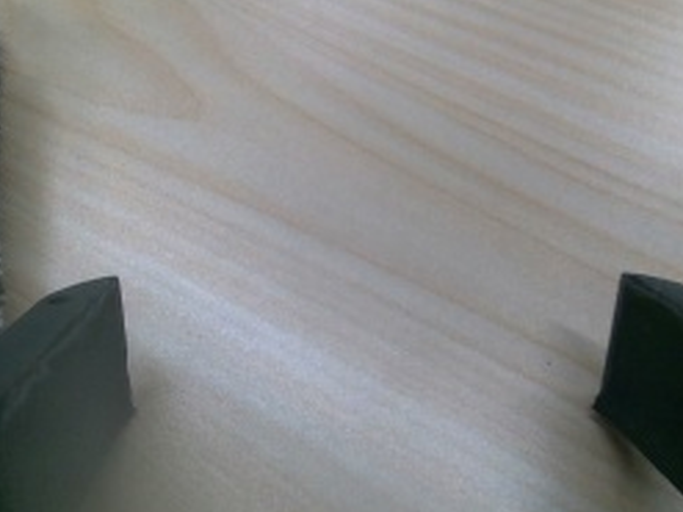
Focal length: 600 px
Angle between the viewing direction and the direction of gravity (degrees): 29
